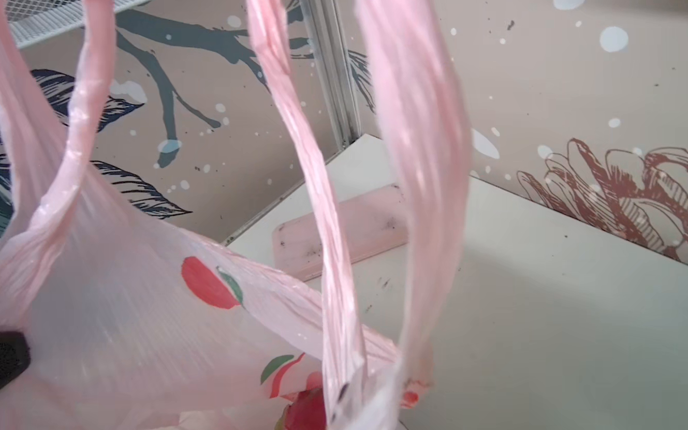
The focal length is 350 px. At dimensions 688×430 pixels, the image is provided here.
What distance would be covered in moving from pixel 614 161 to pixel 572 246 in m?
0.10

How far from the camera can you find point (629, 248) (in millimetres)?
390

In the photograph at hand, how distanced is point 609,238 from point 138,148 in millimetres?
605

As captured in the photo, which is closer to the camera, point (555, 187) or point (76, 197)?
point (76, 197)

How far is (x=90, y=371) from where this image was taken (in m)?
0.17

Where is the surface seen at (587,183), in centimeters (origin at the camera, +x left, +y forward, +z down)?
(-30.3, 41.6, -3.7)

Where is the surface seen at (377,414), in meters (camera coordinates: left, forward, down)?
(-0.008, 0.078, 0.041)

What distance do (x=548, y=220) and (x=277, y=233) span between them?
0.36m

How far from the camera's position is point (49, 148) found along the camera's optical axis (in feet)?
0.47

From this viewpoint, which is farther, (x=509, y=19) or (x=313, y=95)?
(x=313, y=95)

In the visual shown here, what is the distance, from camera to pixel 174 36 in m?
0.45

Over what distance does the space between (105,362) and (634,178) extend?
1.616ft

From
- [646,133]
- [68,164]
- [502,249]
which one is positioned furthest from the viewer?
[502,249]

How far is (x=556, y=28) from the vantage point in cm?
34.7

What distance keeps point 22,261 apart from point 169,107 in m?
0.38

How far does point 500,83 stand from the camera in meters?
0.42

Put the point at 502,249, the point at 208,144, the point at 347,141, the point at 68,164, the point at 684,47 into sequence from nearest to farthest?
the point at 68,164, the point at 684,47, the point at 502,249, the point at 208,144, the point at 347,141

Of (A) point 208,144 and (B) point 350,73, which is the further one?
(B) point 350,73

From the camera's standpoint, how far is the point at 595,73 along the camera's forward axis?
34.4cm

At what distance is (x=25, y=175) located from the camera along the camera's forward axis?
144 millimetres

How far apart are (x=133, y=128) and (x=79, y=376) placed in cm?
37.3

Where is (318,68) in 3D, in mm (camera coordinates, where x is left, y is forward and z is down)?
(43, 609, -243)

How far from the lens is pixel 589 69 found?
34.5cm
